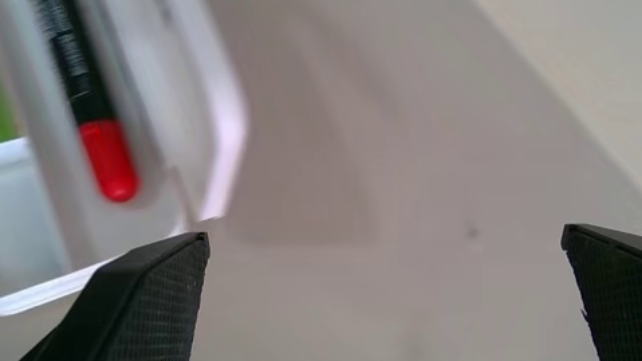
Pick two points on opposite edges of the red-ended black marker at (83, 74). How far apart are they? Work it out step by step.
Actual size ≈ 1.6 cm
Opposite edges: (61, 82), (99, 69)
Size in pixels = √((99 - 61)² + (82 - 69)²) = 40 px
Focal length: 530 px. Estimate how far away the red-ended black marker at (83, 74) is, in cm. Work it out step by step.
Depth = focal length · actual size / size in pixels = 530 · 1.6 / 40 = 21.2 cm
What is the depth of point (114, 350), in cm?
6.3
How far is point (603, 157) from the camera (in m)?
0.306
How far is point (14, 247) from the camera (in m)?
0.208
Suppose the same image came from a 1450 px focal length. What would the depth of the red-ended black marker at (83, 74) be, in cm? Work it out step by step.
Depth = focal length · actual size / size in pixels = 1450 · 1.6 / 40 = 58.0 cm
